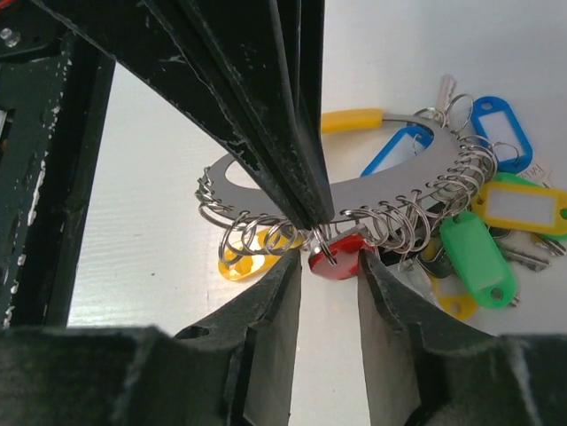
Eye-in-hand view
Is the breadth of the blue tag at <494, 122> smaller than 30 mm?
Yes

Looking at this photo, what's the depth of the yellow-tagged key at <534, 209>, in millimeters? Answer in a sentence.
From the viewpoint of this photo, the yellow-tagged key at <534, 209> is 181 mm away.

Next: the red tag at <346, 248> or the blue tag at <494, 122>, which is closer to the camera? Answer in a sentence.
Between the red tag at <346, 248> and the blue tag at <494, 122>, the one closer to the camera is the red tag.

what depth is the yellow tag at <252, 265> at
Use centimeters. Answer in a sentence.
The yellow tag at <252, 265> sits 20.7 cm from the camera.

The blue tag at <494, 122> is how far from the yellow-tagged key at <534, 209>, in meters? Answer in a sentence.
The actual distance between the yellow-tagged key at <534, 209> and the blue tag at <494, 122> is close to 0.055 m.

